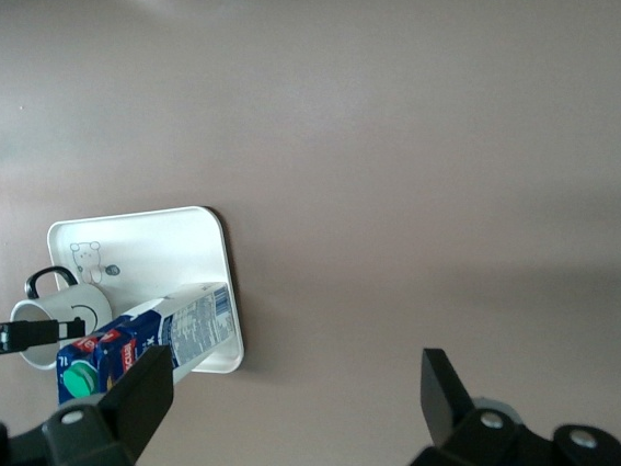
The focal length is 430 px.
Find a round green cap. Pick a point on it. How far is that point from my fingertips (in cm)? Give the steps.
Where the fingertips would meet: at (301, 359), depth ≈ 16.4 cm
Round green cap: at (79, 377), depth ≈ 36.4 cm
Forward = object depth - fingertip depth = 36.4 - 16.4 = 20.0 cm
Right of the fingertips ≈ -20.6 cm
Down from the fingertips ≈ 9.0 cm
Total distance = √(forward² + right² + down²) = √(20.0² + (-20.6)² + 9.0²) = 30.1 cm
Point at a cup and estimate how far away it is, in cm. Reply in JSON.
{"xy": [81, 300], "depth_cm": 58.2}
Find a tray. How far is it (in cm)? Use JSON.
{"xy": [137, 257], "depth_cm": 57.9}
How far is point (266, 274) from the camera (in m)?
0.514
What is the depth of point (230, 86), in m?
0.489
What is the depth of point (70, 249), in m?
0.622
